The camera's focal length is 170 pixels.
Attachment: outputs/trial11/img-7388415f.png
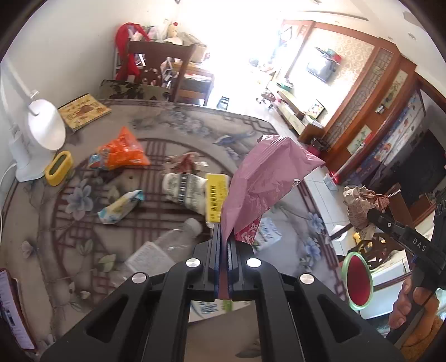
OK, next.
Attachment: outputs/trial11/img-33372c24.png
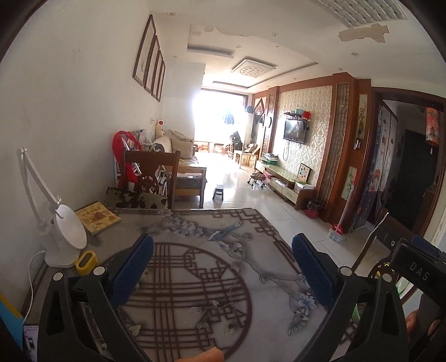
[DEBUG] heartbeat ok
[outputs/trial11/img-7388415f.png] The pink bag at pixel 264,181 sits 11.9 cm from the camera.
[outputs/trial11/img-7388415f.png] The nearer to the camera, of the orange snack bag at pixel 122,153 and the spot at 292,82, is the orange snack bag at pixel 122,153.
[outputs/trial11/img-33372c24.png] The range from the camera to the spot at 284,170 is 358.8 cm.
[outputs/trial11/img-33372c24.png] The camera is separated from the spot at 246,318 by 31.1 cm.
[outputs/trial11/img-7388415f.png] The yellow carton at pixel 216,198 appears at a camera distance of 30.6 cm.
